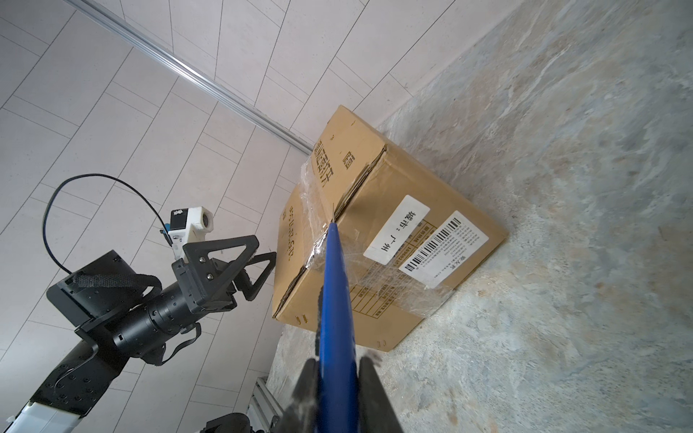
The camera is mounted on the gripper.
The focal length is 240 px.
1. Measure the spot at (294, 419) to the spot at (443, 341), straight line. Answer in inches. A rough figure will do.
11
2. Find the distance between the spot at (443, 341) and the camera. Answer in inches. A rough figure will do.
11
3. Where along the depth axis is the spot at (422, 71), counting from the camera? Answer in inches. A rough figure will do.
22
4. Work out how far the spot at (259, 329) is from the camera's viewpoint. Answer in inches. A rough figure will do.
30
